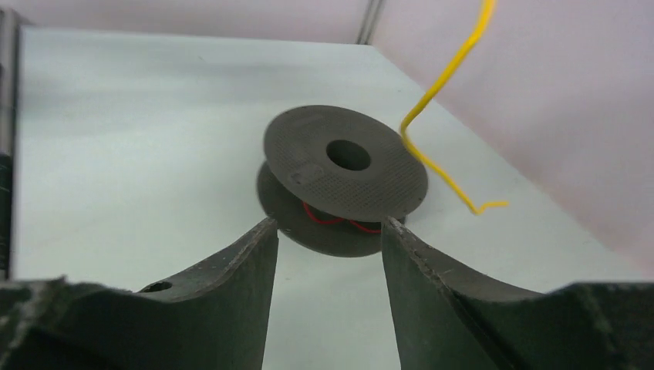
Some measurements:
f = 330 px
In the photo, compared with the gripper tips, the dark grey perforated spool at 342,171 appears higher.
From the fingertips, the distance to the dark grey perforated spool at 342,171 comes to 22cm.
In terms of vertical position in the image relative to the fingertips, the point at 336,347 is further down.
